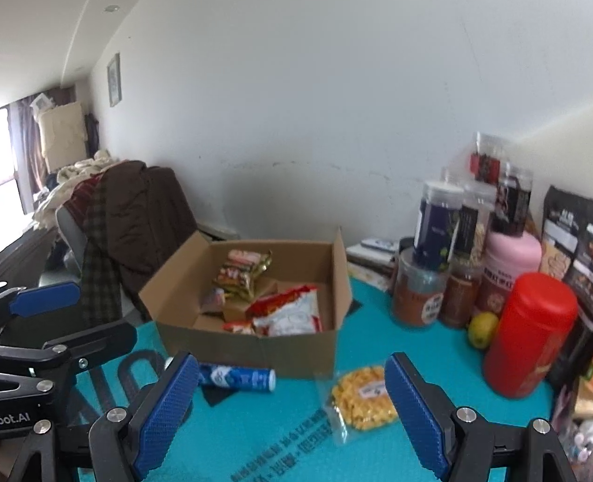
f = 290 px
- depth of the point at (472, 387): 30 centimeters
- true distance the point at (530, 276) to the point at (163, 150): 146 centimeters
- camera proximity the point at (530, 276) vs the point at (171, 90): the point at (530, 276)
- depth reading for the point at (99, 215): 72 centimeters
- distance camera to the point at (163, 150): 127 centimeters
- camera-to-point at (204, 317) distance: 45 centimeters
